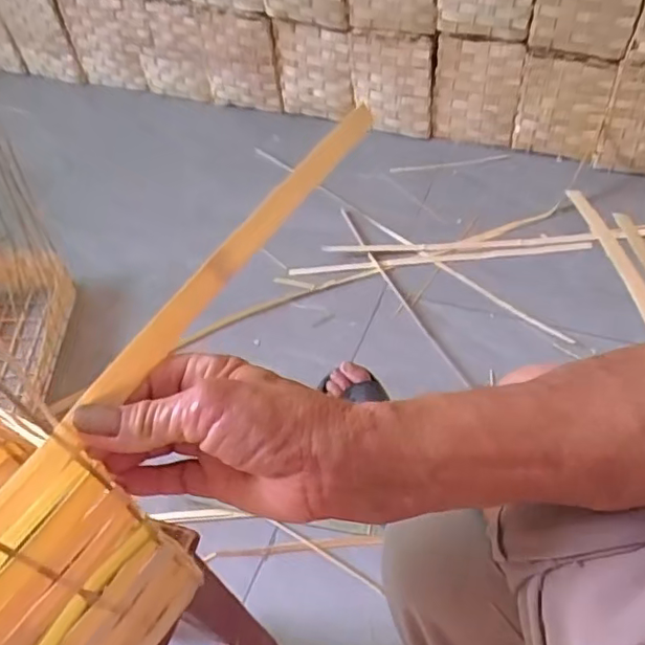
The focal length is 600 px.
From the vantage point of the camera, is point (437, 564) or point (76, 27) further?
point (76, 27)

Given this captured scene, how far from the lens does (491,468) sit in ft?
0.848

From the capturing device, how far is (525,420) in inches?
10.20

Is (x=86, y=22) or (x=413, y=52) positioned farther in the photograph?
(x=86, y=22)

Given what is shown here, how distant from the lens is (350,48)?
1410 mm

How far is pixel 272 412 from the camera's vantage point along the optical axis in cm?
26.1

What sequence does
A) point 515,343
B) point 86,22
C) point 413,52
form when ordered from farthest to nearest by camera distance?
point 86,22, point 413,52, point 515,343

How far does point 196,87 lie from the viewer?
168.0 cm

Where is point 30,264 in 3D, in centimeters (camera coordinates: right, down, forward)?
(-52.2, -9.4, 118.3)

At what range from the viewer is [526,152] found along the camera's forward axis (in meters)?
1.337

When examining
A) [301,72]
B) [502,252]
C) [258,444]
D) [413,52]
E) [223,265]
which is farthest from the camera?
[301,72]

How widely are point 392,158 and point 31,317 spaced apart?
79.2cm

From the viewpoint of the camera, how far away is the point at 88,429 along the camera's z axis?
0.909 ft

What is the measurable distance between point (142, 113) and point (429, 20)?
77.5 cm

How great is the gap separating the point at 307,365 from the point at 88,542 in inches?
27.52

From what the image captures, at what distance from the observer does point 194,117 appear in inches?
63.85

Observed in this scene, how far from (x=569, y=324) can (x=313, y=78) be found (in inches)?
34.18

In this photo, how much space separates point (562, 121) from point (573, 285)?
15.40 inches

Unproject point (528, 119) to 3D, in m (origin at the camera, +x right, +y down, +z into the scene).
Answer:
(0.434, -0.412, 1.291)

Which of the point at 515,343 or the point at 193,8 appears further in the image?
the point at 193,8

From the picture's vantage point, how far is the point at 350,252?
3.917ft

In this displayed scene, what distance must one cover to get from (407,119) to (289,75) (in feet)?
1.029

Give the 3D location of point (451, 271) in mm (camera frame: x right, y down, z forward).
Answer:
(244, -87, 1122)
